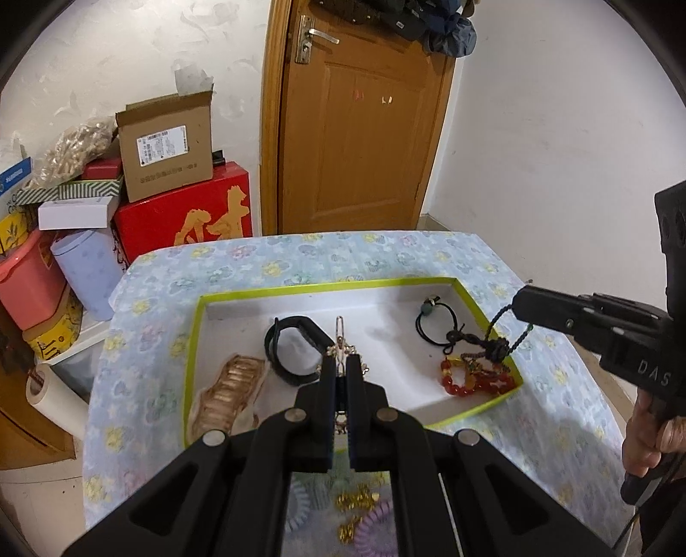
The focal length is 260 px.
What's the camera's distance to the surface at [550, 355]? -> 10.0 in
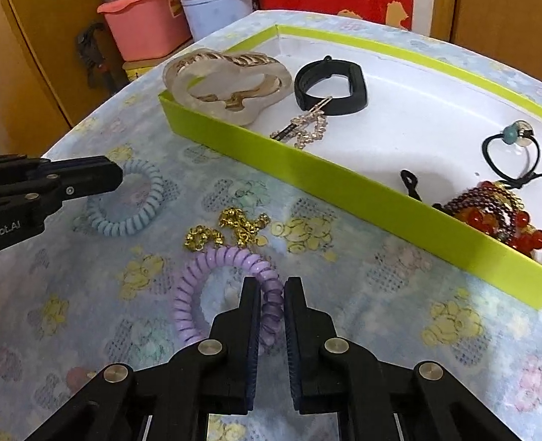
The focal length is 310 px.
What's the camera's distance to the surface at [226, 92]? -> 7.6 in
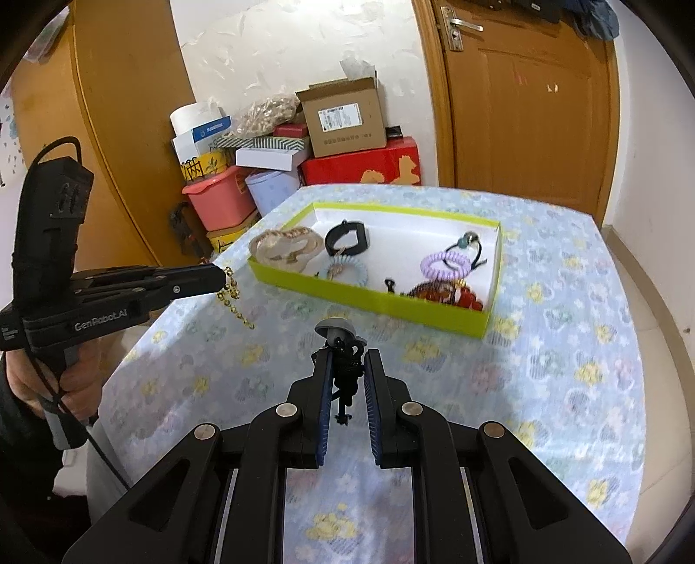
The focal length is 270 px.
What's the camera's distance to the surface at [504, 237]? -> 11.8 in
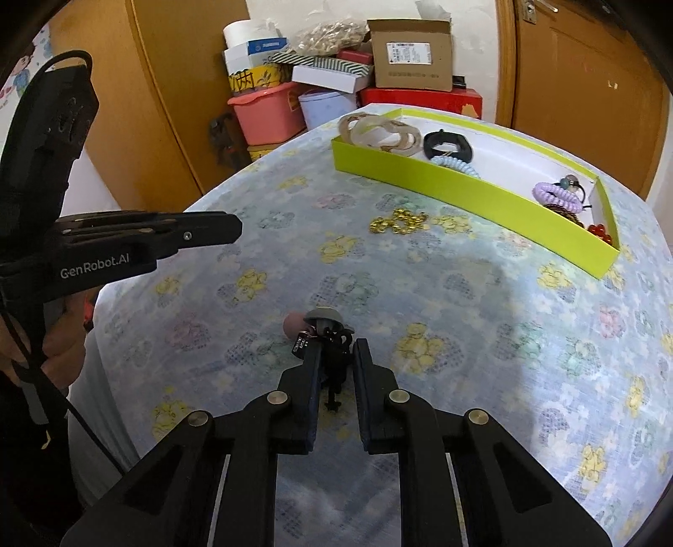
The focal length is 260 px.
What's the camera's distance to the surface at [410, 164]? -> 7.5 in
